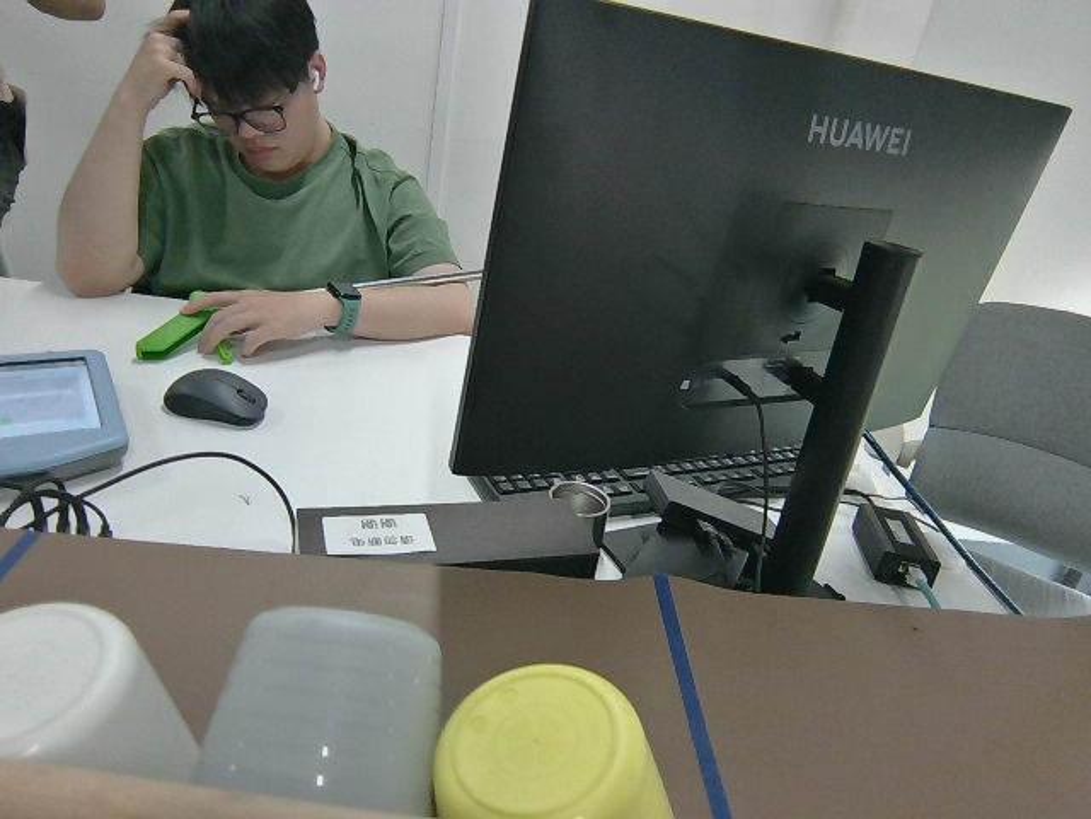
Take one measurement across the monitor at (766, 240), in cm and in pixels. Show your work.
True span ≈ 31.3 cm
Endpoints: (729, 450), (801, 46)
Span in the image = √((801 - 729)² + (450 - 46)²) = 410 px
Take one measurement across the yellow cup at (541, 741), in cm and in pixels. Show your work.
True span ≈ 5.5 cm
Endpoints: (440, 741), (646, 741)
Span in the image = 646 - 440 = 206 px
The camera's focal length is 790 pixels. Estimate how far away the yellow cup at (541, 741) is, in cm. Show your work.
Distance = focal length · true span / span in the image = 790 · 5.5 / 206 = 21.1 cm
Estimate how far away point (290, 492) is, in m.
0.746
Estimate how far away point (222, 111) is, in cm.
105.4
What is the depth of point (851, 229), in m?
0.596
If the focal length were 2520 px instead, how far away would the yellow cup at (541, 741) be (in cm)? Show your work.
Distance = focal length · true span / span in the image = 2520 · 5.5 / 206 = 67.3 cm
